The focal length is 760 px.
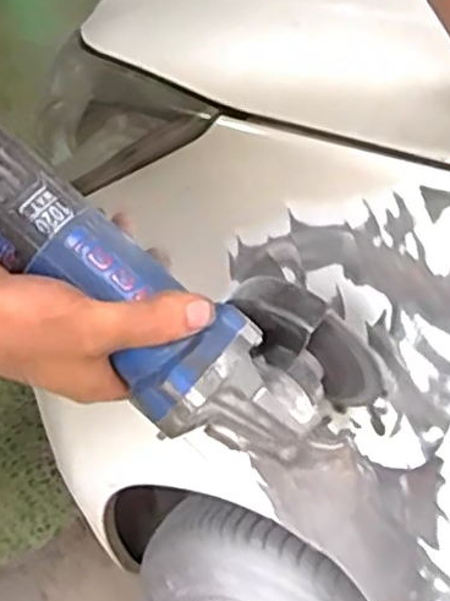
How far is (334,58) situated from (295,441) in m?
0.270

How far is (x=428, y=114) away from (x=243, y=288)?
5.71 inches

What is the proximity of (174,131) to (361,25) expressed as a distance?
0.487 ft

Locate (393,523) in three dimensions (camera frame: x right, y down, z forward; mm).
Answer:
(96, 127, 435)

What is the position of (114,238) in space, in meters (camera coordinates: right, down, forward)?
(-0.059, -0.033, 0.406)

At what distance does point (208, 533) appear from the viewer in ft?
2.142

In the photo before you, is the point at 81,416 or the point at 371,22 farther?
the point at 81,416

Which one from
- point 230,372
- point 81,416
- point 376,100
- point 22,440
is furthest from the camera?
point 22,440

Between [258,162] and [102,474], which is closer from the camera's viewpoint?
[258,162]

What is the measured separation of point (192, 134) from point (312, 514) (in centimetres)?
27.1

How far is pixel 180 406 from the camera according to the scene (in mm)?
384

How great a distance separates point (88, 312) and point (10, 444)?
100.4 cm

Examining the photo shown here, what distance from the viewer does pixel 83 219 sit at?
403 mm

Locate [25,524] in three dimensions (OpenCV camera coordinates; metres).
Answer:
(-0.308, 0.345, 1.164)

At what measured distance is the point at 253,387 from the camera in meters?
0.393

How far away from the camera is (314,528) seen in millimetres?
495

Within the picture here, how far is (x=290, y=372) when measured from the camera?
41.5cm

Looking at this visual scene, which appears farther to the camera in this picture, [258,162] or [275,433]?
[258,162]

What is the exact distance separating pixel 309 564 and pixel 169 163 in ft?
1.027

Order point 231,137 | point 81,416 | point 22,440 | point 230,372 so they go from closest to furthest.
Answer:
1. point 230,372
2. point 231,137
3. point 81,416
4. point 22,440

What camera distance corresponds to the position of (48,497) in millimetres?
1207

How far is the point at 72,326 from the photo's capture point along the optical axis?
364 millimetres

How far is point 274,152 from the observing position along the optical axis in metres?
0.487
